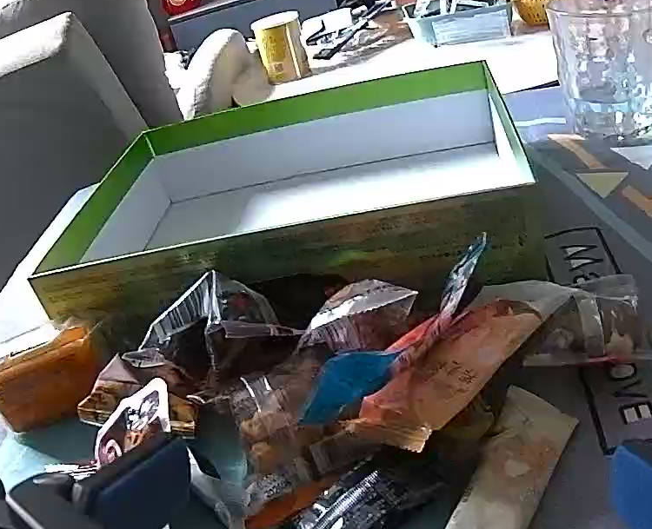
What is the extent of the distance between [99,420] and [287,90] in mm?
857

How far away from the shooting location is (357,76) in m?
1.018

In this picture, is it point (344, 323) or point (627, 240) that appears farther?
point (627, 240)

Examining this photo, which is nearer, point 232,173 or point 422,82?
point 422,82

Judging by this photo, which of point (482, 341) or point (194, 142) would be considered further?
point (194, 142)

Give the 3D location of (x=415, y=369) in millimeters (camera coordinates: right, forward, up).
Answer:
(34, 243, -40)

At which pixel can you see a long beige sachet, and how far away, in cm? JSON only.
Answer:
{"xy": [484, 519], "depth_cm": 20.3}

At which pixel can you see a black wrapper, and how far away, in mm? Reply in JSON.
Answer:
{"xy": [356, 519], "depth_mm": 215}

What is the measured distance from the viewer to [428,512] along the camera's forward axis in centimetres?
22.1

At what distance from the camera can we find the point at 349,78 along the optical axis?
101.6 cm

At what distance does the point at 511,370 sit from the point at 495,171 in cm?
19.3

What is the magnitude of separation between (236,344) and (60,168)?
586mm

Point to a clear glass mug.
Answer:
(616, 75)

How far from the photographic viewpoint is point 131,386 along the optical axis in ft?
0.944

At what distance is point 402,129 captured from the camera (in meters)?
0.465

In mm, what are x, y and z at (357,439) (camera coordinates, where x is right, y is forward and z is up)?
(12, 246, -68)

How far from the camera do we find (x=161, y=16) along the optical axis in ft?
8.094

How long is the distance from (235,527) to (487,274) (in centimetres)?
15.4

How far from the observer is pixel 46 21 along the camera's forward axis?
0.689 metres

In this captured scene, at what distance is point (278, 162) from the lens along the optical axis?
0.490 meters
